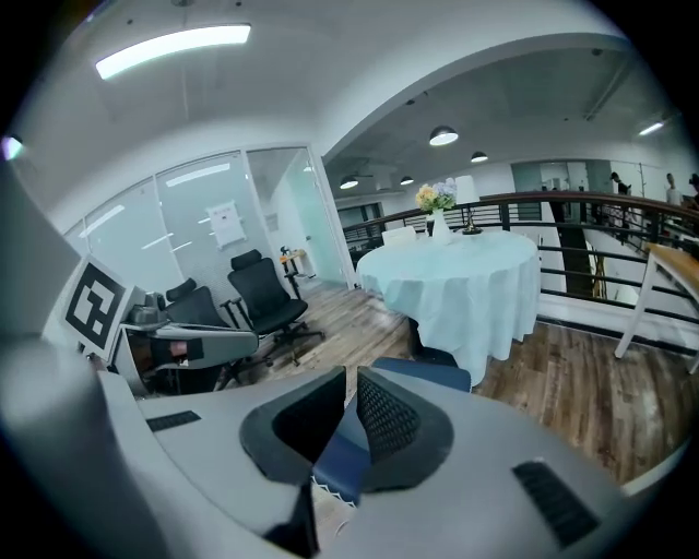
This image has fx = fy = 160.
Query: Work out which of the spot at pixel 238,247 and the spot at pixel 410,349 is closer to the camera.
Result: spot at pixel 410,349
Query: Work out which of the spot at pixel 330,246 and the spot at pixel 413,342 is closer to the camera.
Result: spot at pixel 413,342
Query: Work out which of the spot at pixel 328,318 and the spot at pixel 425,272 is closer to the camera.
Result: spot at pixel 425,272
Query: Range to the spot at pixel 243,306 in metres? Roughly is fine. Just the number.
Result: 1.5
